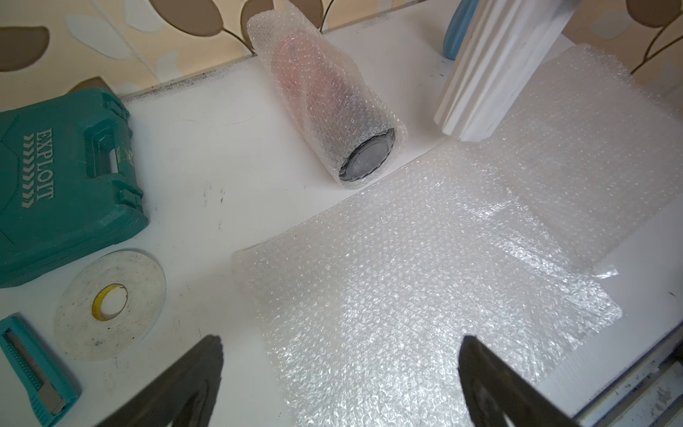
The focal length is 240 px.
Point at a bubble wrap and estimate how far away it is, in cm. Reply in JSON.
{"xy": [340, 114], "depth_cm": 30.4}
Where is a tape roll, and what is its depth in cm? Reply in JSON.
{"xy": [93, 337], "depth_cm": 28.3}
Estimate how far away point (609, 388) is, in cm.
27.4
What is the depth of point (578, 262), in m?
0.33
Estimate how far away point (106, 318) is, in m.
0.30
